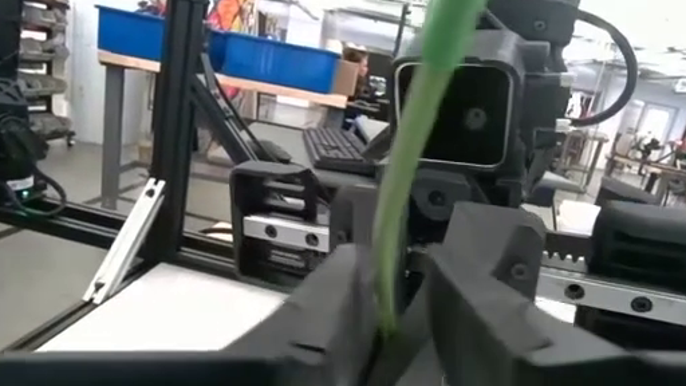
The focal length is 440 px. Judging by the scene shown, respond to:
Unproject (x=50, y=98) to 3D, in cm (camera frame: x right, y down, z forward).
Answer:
(-241.2, -78.0, 356.4)

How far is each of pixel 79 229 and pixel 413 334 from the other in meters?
0.571

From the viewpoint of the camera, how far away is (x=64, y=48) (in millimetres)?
3440

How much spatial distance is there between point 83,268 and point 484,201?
1.666 feet

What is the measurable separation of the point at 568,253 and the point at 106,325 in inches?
16.57

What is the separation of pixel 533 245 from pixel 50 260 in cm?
55.7

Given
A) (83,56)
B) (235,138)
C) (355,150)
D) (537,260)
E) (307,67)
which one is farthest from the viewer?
(83,56)

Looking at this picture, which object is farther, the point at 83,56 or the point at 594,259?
the point at 83,56

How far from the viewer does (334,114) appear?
2401 millimetres

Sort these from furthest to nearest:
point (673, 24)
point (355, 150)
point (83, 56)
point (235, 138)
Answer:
point (673, 24) > point (83, 56) > point (355, 150) > point (235, 138)

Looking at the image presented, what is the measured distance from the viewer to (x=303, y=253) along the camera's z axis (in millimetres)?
191

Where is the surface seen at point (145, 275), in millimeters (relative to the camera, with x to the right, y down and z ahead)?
(-236, 98, 518)

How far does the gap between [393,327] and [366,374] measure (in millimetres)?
17

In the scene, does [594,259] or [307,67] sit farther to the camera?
[307,67]

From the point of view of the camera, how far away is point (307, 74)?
2.304 m

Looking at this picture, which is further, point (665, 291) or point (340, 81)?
point (340, 81)

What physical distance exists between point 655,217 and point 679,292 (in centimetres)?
2.8

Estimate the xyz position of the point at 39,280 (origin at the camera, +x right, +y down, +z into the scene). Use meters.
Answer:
(-0.328, 0.095, 0.468)

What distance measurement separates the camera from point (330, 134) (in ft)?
4.016

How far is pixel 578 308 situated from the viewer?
15.4 centimetres

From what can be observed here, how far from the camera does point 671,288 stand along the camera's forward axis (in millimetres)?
140

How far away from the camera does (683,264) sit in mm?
136

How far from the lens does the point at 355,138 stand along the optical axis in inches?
46.37
